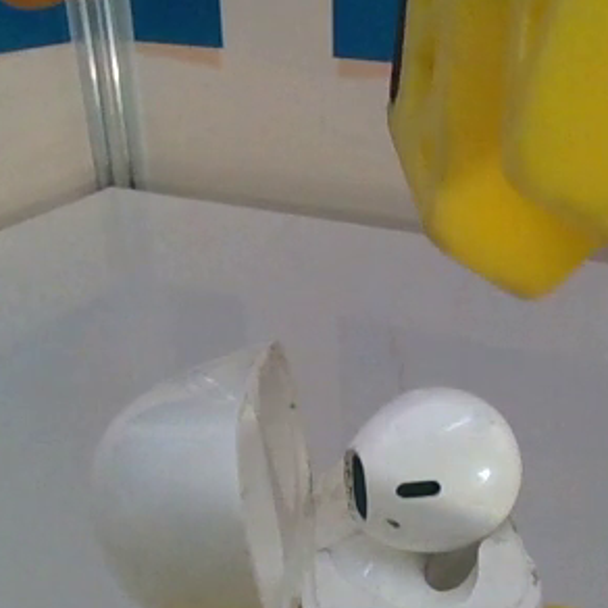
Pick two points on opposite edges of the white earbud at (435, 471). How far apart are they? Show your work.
Real size ~ 1.5 cm
Endpoints: (346, 471), (521, 471)
Size in pixels = 521 - 346 = 175 px
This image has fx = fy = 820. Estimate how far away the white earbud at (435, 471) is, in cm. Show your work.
Depth = focal length * real size / size in pixels = 820 * 1.5 / 175 = 7.0 cm
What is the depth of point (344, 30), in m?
0.70
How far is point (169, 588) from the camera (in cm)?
6.4
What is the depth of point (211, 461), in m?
0.06
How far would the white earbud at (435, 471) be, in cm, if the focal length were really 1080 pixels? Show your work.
Depth = focal length * real size / size in pixels = 1080 * 1.5 / 175 = 9.3 cm
